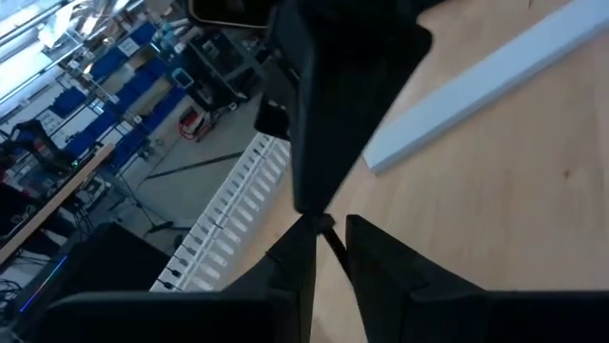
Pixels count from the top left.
> Determine how far the end effector tips are from the strip at <578, 22>.
(A) 29.2 cm (B) 56.7 cm (C) 15.0 cm
A
